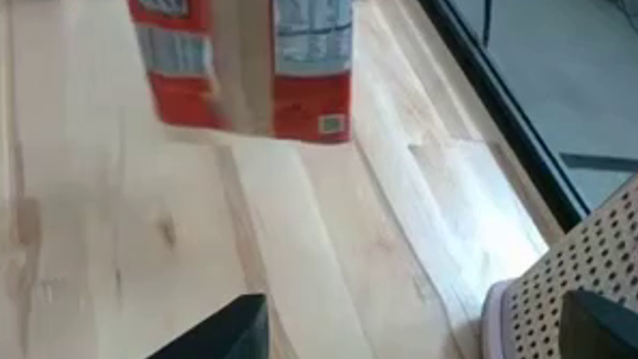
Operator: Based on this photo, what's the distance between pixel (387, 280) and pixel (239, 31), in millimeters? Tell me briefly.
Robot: Straight-line distance, pixel (387, 280) to pixel (239, 31): 162 millimeters.
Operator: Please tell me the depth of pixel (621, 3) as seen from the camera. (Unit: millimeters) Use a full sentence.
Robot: Seen from the camera, pixel (621, 3) lies at a depth of 3425 millimeters.
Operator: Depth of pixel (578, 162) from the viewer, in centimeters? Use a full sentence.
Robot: Pixel (578, 162) sits 225.4 centimeters from the camera.
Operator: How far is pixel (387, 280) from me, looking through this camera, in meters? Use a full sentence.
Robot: The depth of pixel (387, 280) is 0.395 meters.
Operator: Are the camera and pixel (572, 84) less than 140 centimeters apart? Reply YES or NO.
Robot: NO
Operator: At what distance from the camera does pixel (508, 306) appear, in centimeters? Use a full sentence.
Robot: Along the camera's viewing axis, pixel (508, 306) is 36.6 centimeters out.
